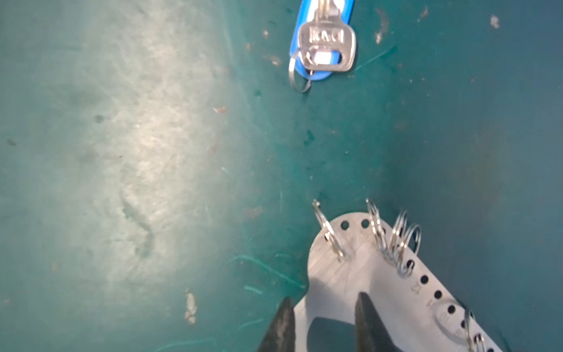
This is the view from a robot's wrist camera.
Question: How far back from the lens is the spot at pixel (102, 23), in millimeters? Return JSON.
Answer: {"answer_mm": 115}

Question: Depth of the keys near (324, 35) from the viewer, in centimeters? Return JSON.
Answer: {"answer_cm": 11.1}

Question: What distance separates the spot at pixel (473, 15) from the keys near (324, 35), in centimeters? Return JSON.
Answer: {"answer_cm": 7.8}

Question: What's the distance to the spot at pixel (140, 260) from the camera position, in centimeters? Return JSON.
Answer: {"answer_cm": 12.0}

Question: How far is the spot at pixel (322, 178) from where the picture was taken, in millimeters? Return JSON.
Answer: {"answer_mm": 118}

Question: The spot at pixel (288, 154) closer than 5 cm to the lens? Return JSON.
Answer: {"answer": false}

